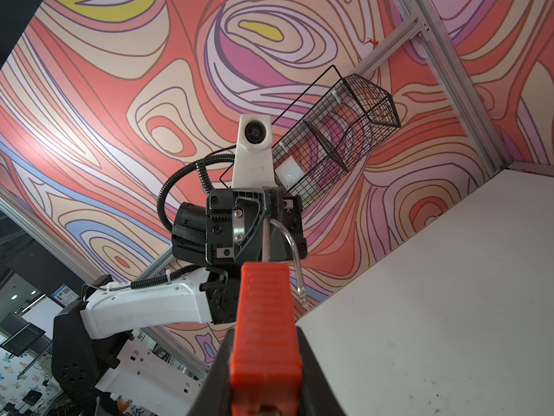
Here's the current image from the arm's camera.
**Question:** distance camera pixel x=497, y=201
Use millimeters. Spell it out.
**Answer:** Five hundred twenty-three millimetres

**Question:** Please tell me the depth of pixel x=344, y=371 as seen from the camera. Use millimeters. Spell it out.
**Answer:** Four hundred seventy-one millimetres

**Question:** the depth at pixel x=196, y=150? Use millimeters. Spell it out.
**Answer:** Five hundred seventy-nine millimetres

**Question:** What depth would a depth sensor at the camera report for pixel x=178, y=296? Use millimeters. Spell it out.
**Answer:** Three hundred two millimetres

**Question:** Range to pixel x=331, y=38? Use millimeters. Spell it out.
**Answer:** Five hundred twenty-eight millimetres

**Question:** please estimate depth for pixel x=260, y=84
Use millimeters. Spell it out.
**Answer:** Five hundred forty-four millimetres

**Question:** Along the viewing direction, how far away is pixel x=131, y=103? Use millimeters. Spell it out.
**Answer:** Five hundred thirty-eight millimetres

